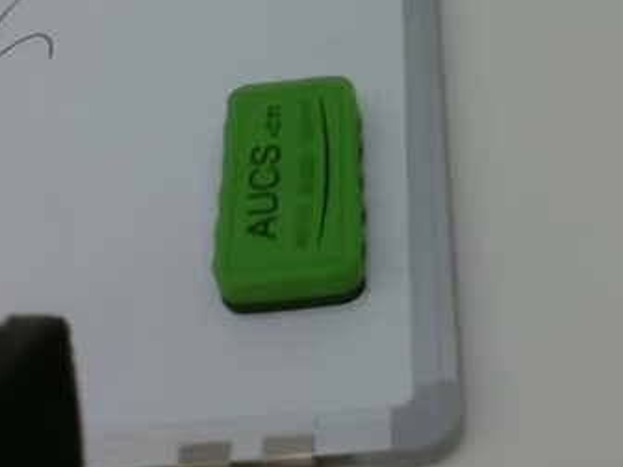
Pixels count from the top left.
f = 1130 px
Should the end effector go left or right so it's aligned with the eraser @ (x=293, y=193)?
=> left
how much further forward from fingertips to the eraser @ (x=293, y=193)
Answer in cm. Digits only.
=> 30.3
